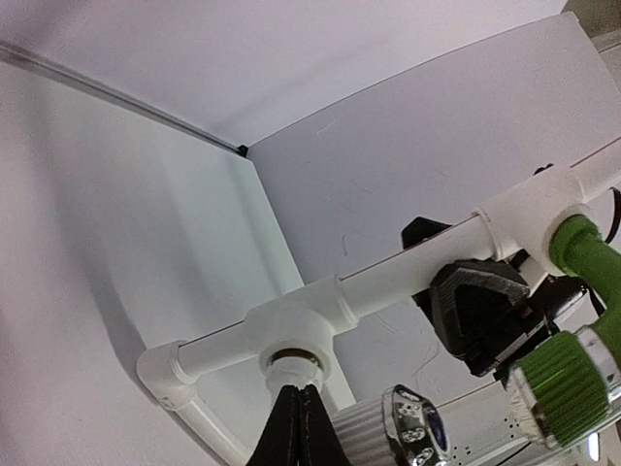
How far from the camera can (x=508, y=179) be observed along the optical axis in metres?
0.632

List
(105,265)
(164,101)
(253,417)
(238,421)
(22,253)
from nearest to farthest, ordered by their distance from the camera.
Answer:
(22,253)
(105,265)
(238,421)
(253,417)
(164,101)

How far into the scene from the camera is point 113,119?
0.316m

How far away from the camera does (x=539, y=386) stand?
7.5 cm

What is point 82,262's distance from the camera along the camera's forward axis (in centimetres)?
21.8

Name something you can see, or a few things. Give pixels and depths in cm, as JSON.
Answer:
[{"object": "white faucet", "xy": [388, 429], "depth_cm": 7.9}, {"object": "tee outlet", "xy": [296, 325], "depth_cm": 16.3}, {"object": "green faucet", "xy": [580, 254], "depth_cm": 10.4}]

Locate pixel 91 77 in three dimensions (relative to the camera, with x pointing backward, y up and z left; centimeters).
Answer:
(-31.9, 18.3, 25.7)

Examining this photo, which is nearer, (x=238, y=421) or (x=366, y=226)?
(x=238, y=421)

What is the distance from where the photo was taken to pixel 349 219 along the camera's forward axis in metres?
0.715

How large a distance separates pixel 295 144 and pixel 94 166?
526 mm

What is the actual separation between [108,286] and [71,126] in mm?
157

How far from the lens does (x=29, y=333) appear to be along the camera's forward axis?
0.150m

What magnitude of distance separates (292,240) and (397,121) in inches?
14.01

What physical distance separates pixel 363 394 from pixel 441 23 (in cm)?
82.4

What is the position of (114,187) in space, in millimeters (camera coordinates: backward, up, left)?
(-286, 38, 184)

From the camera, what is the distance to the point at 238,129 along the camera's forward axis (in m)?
0.659

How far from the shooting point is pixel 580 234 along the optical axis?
10.7cm

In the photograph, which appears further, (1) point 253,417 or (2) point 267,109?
(2) point 267,109
